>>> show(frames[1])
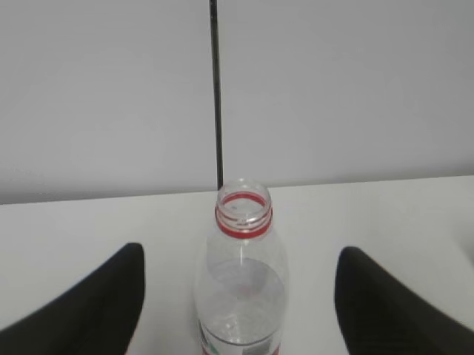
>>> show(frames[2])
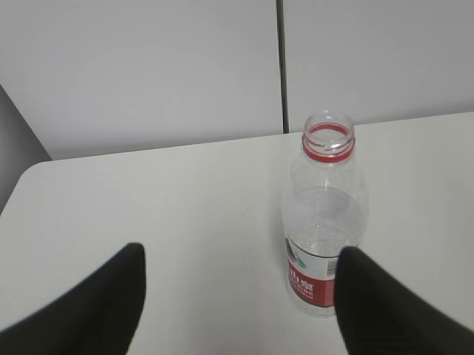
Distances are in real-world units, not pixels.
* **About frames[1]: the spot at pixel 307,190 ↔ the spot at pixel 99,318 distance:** 0.457 meters
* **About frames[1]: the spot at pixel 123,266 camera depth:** 0.099 meters
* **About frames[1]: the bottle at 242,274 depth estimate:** 0.206 meters
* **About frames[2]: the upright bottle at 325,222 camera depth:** 0.246 meters
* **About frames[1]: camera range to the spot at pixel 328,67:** 0.425 meters
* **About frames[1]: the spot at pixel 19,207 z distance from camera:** 0.500 meters
